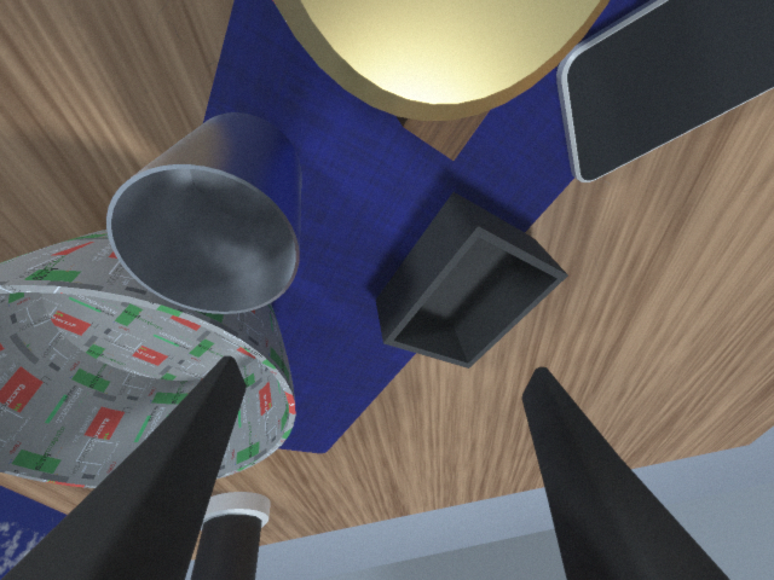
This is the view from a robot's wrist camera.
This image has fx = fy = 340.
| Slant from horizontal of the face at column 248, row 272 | 88° |
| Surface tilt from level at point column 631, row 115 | 0° |
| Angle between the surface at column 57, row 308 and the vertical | 90° |
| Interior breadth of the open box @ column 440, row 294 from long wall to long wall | 2.6 inches |
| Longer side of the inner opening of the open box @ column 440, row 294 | 3.5 inches |
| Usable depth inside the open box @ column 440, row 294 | 1.5 inches |
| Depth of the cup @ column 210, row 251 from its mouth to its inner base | 2.9 inches |
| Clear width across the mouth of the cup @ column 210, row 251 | 2.4 inches |
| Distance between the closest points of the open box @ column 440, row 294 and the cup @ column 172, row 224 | 3.2 inches |
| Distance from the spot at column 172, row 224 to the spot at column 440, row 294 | 7.0 inches |
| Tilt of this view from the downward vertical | 41° |
